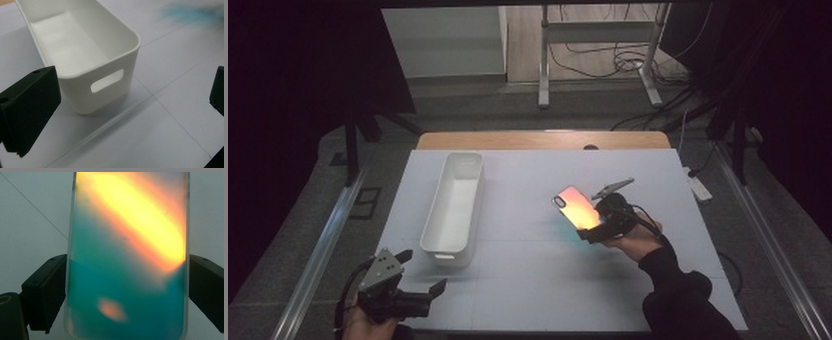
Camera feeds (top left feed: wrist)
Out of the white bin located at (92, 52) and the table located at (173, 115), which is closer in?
The table.
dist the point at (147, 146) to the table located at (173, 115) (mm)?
approx 57 mm
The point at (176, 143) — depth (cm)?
Somewhere near 18.4 cm.
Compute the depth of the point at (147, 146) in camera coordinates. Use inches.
Approximately 7.2 in.
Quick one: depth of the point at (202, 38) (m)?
Somewhere near 0.296 m.
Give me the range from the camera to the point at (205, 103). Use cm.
It's about 21.4 cm away.
